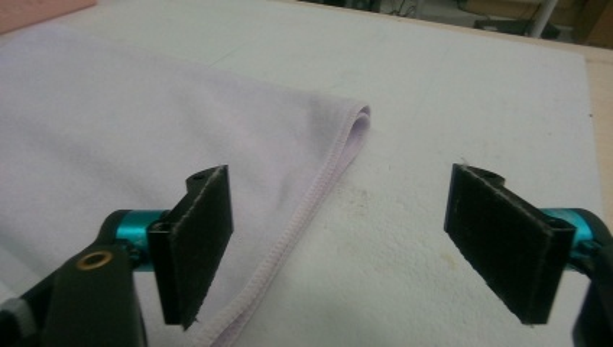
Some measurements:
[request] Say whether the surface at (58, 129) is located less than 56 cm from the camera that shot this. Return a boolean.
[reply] True
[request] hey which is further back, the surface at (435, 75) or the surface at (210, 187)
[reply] surface at (435, 75)
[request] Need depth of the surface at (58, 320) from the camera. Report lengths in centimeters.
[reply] 4.7
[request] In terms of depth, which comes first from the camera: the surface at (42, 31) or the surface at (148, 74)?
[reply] surface at (148, 74)
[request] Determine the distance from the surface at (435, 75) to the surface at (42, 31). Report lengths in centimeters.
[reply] 48.1
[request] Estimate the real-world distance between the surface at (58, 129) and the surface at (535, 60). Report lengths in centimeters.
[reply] 43.5
